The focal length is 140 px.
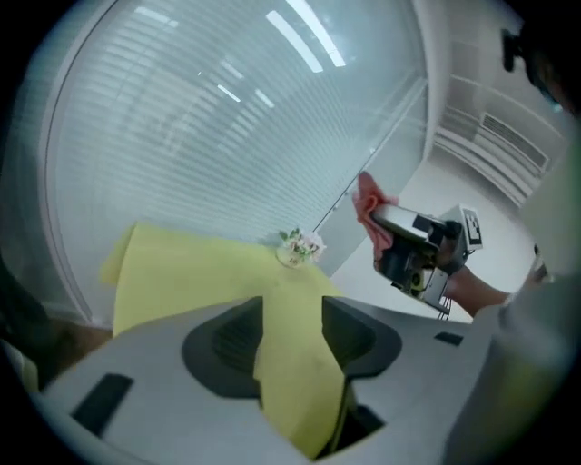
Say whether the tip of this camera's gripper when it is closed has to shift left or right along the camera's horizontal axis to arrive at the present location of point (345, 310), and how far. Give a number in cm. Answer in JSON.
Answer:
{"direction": "right", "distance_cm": 2.2}

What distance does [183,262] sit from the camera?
28.3cm

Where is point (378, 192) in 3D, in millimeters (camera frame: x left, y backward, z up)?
(-101, -141, 46)

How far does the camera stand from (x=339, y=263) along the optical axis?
1.47 meters

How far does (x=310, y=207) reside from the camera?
64.1 centimetres

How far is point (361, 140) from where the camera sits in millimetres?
547

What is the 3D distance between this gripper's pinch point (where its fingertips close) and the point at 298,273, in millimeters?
492

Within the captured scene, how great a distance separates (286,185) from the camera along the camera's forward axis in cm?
49.4

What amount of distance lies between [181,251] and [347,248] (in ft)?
4.27

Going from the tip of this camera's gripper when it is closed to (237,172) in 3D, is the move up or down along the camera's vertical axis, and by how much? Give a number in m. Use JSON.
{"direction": "up", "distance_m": 0.226}

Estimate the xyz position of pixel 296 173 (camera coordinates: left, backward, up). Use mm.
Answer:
(-19, -485, 214)

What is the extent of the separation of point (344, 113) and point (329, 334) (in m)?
0.64

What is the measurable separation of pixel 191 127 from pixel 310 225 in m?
0.64

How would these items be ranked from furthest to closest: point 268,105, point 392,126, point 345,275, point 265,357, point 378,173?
1. point 345,275
2. point 378,173
3. point 392,126
4. point 268,105
5. point 265,357

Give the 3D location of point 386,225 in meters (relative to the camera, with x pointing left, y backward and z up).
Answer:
(-0.118, -0.150, 0.007)

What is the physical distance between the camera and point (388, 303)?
1.16 m

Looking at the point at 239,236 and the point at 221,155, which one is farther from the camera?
the point at 239,236

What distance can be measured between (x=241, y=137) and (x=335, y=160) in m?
0.41

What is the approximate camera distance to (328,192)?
648 millimetres

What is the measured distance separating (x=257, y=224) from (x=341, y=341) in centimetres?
50.0

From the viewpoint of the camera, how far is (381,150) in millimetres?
672

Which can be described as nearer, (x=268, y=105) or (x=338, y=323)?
(x=338, y=323)

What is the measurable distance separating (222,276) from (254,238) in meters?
0.25

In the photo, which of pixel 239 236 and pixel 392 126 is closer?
pixel 239 236

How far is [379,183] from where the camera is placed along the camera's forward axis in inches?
35.71

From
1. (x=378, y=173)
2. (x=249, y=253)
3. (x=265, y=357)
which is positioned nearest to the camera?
(x=265, y=357)

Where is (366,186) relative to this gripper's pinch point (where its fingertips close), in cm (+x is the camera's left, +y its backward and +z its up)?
(-7.8, -3.2, 10.5)
